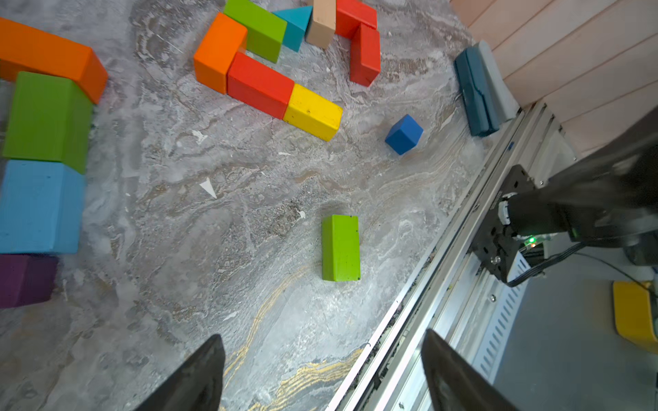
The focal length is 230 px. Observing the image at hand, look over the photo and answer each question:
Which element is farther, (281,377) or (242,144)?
(242,144)

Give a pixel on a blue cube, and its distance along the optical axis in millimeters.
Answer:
[403,134], 285 millimeters

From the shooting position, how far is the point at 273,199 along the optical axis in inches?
9.32

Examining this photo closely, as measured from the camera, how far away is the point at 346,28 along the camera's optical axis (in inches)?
12.08

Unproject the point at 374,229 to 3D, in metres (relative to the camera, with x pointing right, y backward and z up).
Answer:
(0.062, -0.275, -0.022)

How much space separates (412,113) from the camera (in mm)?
339

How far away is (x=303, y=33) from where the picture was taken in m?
0.26

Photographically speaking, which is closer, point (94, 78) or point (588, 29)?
point (94, 78)

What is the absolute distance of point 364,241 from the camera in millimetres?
267

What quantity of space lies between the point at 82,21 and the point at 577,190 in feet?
1.73

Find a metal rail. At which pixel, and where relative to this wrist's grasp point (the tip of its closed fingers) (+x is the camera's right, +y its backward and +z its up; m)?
(445,285), offset (0.160, -0.205, -0.042)

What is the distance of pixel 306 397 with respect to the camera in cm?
21.3

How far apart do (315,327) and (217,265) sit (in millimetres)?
109

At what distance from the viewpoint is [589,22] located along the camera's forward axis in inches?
15.76

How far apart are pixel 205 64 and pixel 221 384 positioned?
0.764ft

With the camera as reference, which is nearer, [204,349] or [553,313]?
[204,349]

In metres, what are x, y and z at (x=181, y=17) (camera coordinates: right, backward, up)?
(-0.146, -0.238, 0.187)

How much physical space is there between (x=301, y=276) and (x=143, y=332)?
0.432 feet

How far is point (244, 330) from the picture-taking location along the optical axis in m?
0.20
